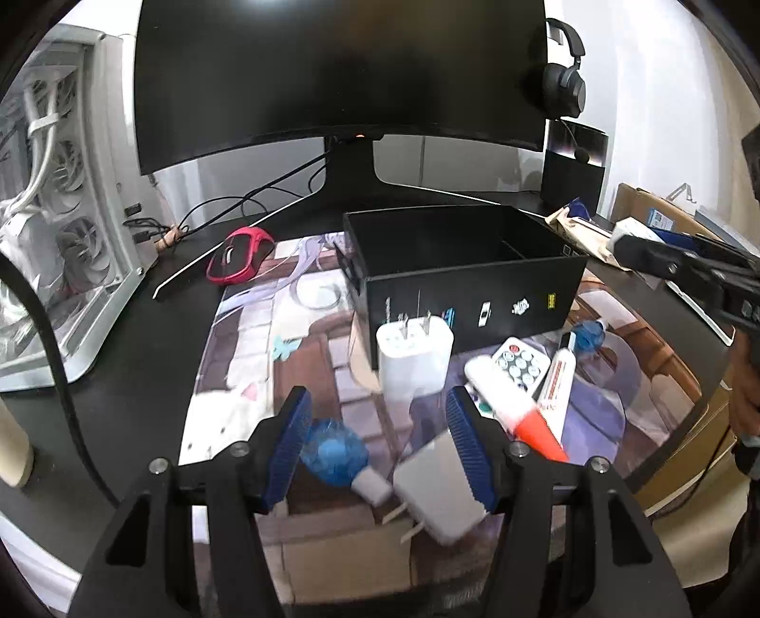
Would a stick that only spans the distance from the camera to the dark monitor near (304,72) be long enough to touch the white adapter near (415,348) from the camera? Answer in JSON. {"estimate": "yes"}
If the two objects were slid sideways until they lined up along the camera's line of sight, which would be blocked from view, the dark monitor or the white adapter? Answer in JSON. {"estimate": "the dark monitor"}
If you slide a sheet of paper up over the printed photo from its bottom edge, which of the white adapter or the dark monitor gets hidden first? Answer in JSON. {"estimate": "the white adapter"}
